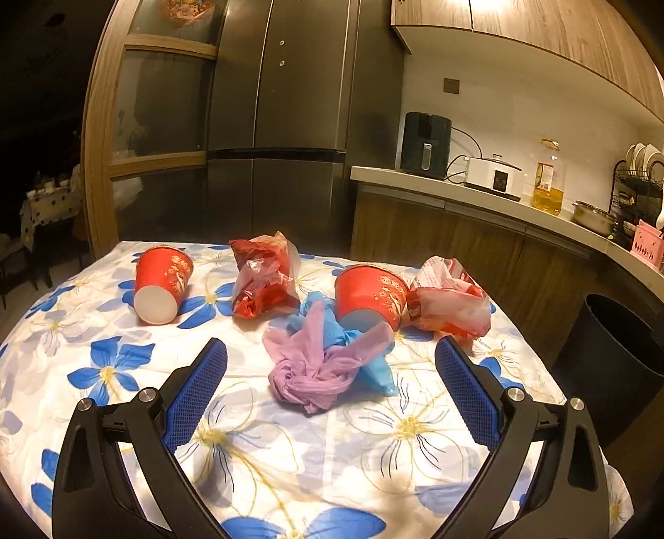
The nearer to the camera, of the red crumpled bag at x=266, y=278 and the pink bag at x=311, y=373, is the pink bag.
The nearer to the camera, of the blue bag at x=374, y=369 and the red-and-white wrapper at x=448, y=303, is the blue bag.
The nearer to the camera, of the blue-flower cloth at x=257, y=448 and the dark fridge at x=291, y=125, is the blue-flower cloth.
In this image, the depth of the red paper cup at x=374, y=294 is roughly 23.5 centimeters.
